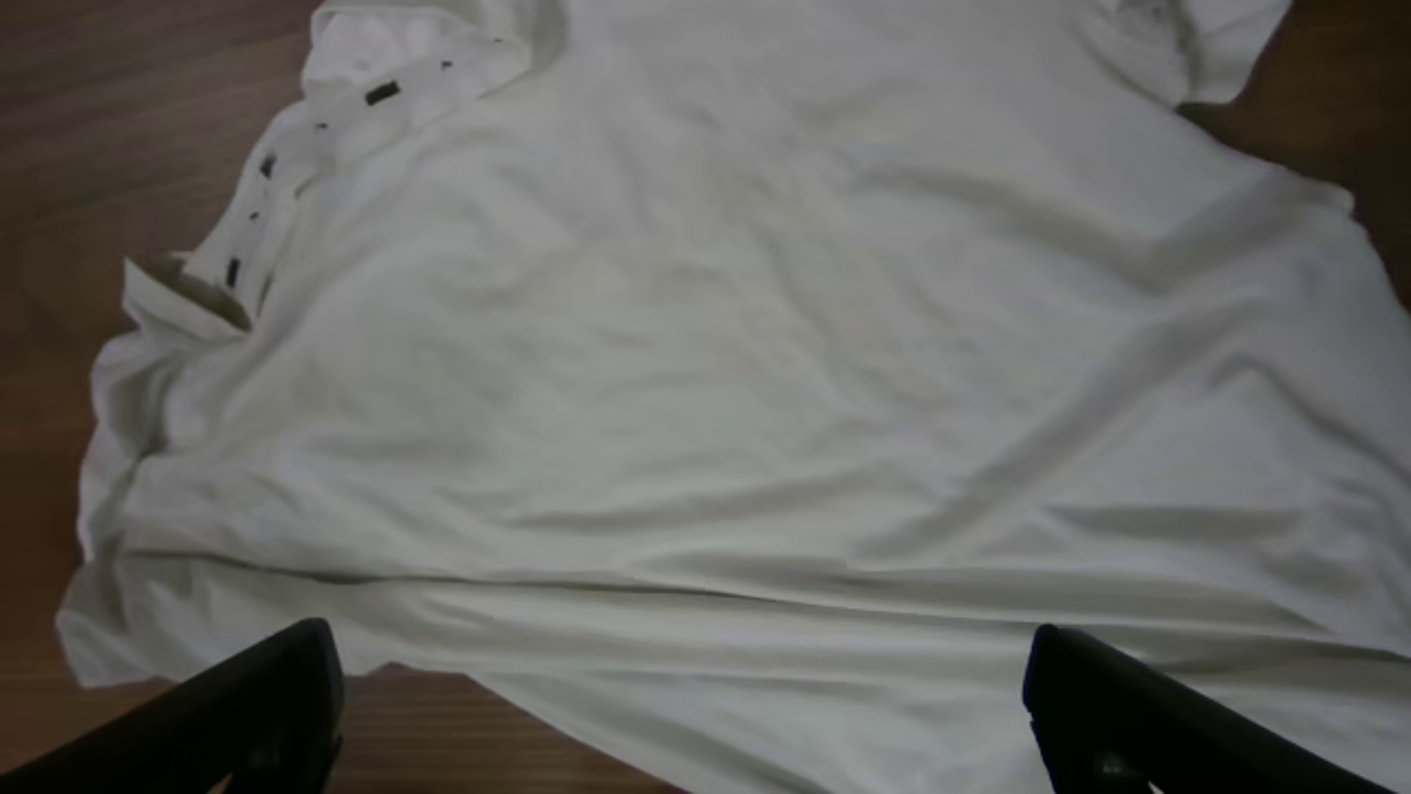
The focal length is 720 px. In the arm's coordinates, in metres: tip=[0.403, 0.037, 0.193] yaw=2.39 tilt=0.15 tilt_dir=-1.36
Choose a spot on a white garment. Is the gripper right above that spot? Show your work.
White garment: pixel (772, 353)
Where the gripper would land: (763, 311)
Error right in the image ≈ 0.004 m
Error up in the image ≈ -0.018 m
Image right, in the arm's axes = (cos(yaw), sin(yaw)) = (cos(2.39), sin(2.39)) = (-0.731, 0.683)
Image up, in the arm's axes = (-sin(yaw), cos(yaw)) = (-0.683, -0.731)
Move = error right * image right + error up * image up = 0.004 * (-0.731, 0.683) + (-0.018) * (-0.683, -0.731) = (0.009, 0.016) m
New position = tip + move = (0.403, 0.037) + (0.009, 0.016) = (0.412, 0.053) m
Length of the move = sqrt(0.009^2 + 0.016^2) = 0.018 m
Lined up (within 0.02 m)? 0.018 < 0.02, so yes
